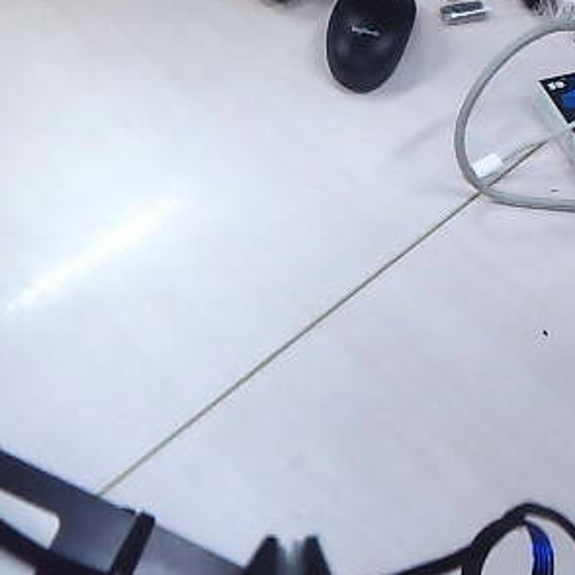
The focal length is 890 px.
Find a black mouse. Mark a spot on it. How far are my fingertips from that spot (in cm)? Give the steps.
Where the fingertips would meet: at (287, 548), depth ~ 9.6 cm
Black mouse: at (370, 20), depth ~ 65.3 cm
Forward = object depth - fingertip depth = 65.3 - 9.6 = 55.7 cm
Right of the fingertips ~ 0.9 cm
Down from the fingertips ~ -17.1 cm
Total distance = sqrt(forward**2 + right**2 + down**2) = sqrt(55.7**2 + 0.9**2 + (-17.1)**2) = 58.3 cm
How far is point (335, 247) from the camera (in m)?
0.567
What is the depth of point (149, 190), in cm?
58.1
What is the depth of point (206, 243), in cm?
55.9
